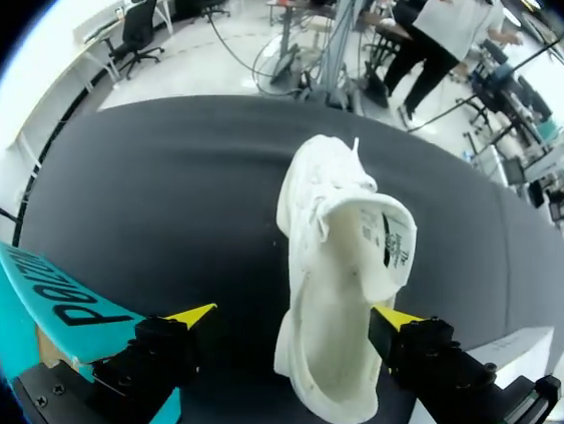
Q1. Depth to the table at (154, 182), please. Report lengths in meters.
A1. 0.262 meters

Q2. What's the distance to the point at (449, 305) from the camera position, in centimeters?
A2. 21.2 centimeters

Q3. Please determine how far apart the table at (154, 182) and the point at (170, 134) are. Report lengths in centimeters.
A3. 9.0 centimeters

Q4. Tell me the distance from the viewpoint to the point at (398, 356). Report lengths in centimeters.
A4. 6.0 centimeters

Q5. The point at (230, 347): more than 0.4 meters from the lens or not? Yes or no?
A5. no

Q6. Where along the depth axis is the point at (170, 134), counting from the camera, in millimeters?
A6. 295 millimeters

